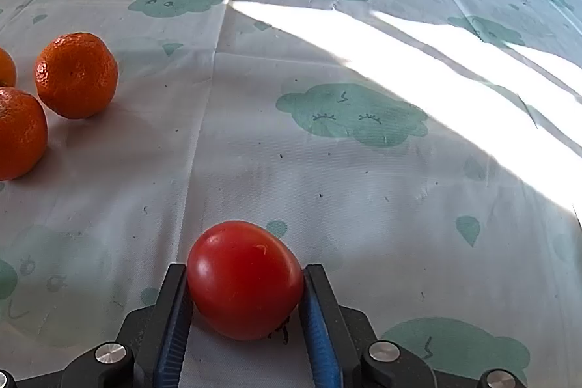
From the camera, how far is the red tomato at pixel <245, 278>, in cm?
10.0 cm
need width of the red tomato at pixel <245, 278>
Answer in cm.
3.3 cm
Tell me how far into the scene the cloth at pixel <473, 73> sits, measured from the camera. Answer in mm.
206 mm
